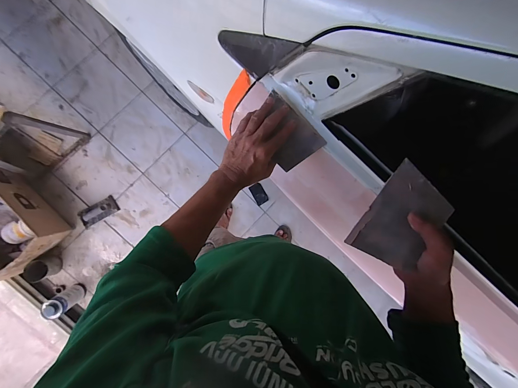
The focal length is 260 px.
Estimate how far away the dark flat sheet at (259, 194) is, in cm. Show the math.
Opposite edges: (253, 184), (264, 203)
Physical size: about 12.1 cm
Apparent size = sqrt((264 - 253)^2 + (203 - 184)^2) = 22 px
Depth = focal length * physical size / apparent size = 260 * 12.1 / 22 = 143.0 cm
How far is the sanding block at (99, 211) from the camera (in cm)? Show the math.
Opposite edges: (81, 221), (116, 201)
Physical size: about 20.0 cm
Apparent size = sqrt((116 - 81)^2 + (221 - 201)^2) = 40 px
Depth = focal length * physical size / apparent size = 260 * 20.0 / 40 = 130.0 cm
